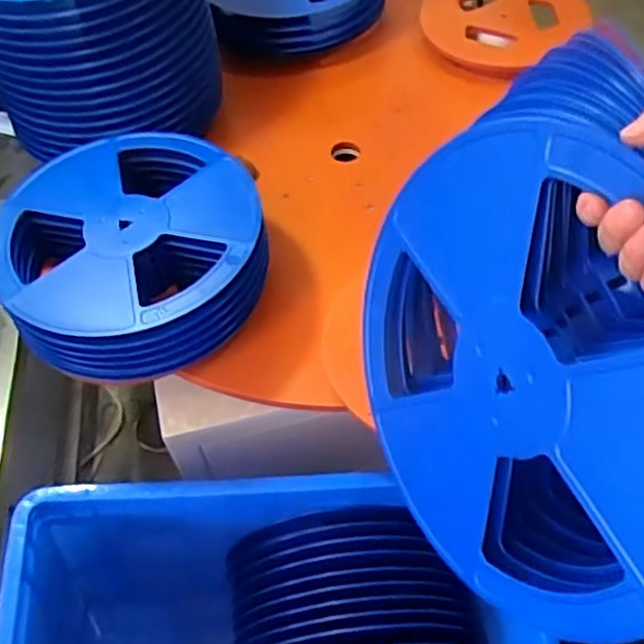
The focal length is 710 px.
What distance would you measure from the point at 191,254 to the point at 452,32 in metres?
0.64

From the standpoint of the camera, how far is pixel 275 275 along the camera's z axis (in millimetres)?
930

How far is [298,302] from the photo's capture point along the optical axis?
915 mm

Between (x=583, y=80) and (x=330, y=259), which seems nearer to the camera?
(x=583, y=80)

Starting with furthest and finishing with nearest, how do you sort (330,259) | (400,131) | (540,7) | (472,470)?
(540,7) > (400,131) > (330,259) > (472,470)

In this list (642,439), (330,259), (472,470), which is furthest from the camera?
(330,259)

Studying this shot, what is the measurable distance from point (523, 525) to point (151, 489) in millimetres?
456

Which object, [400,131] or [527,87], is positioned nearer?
[527,87]

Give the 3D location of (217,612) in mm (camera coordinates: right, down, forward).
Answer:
(-164, 454, 1092)

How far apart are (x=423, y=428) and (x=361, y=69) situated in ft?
2.68

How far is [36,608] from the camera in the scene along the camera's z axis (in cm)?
100.4

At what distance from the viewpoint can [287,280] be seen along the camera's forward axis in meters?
0.93

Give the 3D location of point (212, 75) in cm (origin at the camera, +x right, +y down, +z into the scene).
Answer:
(-17.0, -38.1, 111.2)

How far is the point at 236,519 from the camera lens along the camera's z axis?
0.89 meters

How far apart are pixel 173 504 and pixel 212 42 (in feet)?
2.29

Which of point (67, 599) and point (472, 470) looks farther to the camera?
point (67, 599)

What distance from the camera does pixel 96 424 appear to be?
137.1cm

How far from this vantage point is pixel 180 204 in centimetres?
87.1

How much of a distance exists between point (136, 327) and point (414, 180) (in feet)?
1.23

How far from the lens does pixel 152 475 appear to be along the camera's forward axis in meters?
1.39

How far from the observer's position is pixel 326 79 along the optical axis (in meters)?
1.21

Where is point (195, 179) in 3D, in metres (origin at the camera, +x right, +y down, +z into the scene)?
(-0.160, -0.180, 0.905)

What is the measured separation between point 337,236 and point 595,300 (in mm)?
557
